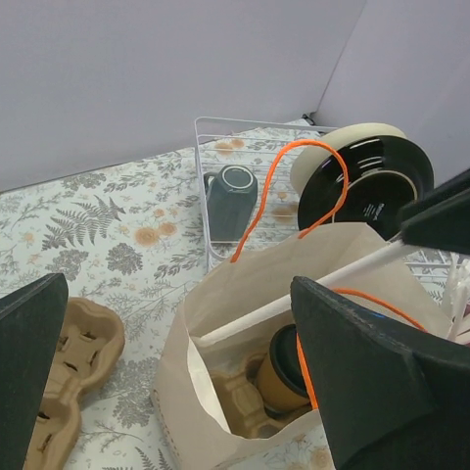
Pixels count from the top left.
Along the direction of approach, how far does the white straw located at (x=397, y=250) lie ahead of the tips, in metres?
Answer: about 0.053 m
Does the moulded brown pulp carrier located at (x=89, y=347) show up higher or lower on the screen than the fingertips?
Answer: lower
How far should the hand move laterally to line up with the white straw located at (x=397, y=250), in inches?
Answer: right: 4.9 in
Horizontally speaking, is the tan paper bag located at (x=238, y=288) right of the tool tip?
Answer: yes
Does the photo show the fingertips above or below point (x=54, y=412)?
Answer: above
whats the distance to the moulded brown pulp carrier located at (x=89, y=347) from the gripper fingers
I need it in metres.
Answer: about 0.395 m
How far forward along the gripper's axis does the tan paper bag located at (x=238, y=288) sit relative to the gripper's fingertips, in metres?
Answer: about 0.123 m
